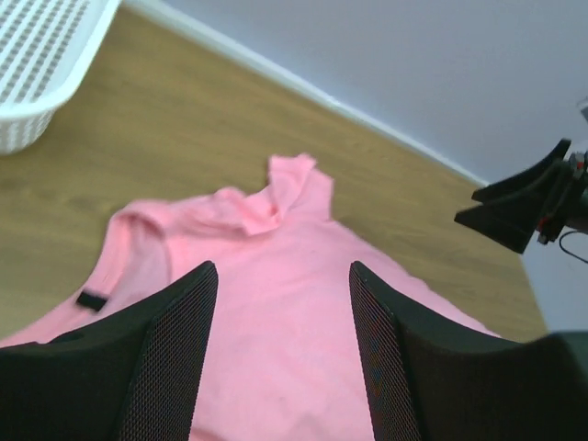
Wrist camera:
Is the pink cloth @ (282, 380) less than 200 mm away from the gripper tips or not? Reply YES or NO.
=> NO
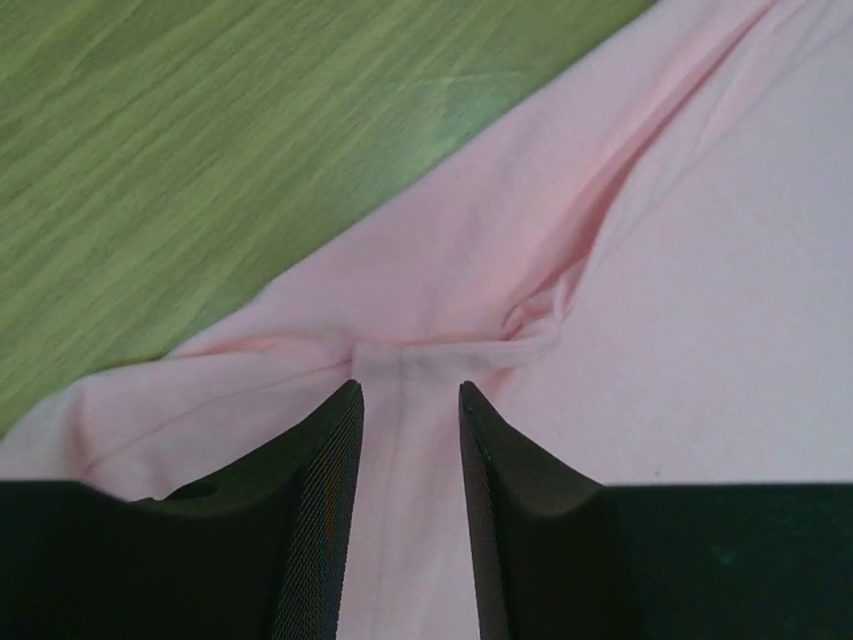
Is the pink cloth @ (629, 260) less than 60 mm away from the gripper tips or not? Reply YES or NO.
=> NO
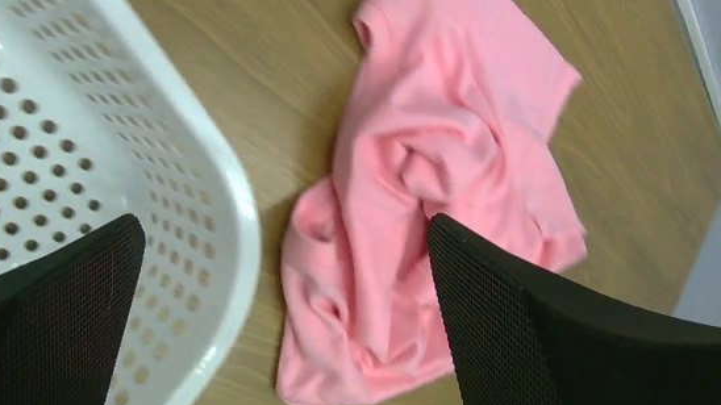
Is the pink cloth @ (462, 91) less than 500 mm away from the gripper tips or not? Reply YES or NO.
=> YES
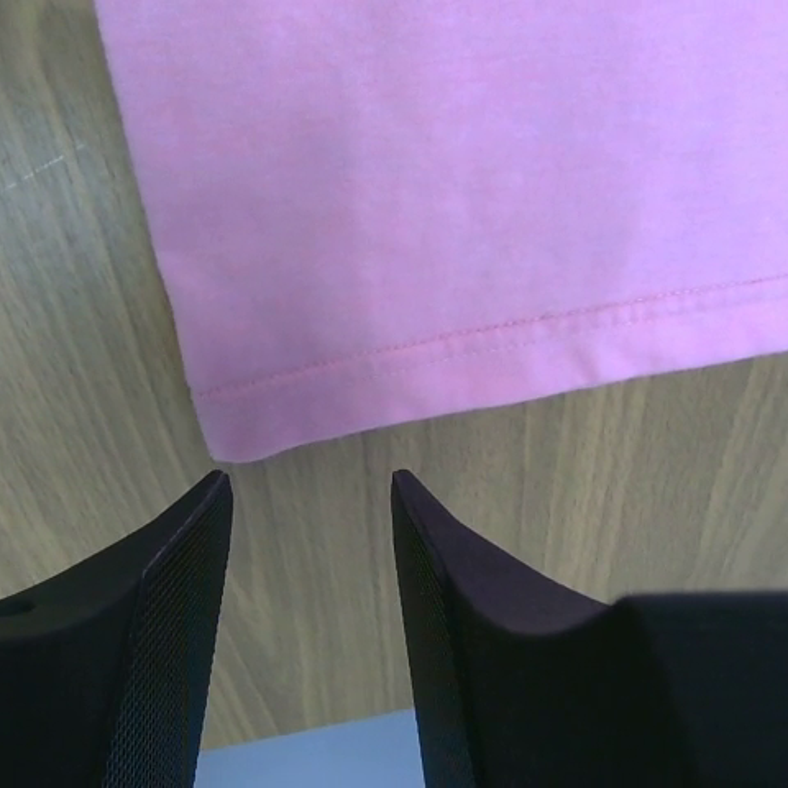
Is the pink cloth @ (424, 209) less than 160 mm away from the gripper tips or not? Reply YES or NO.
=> YES
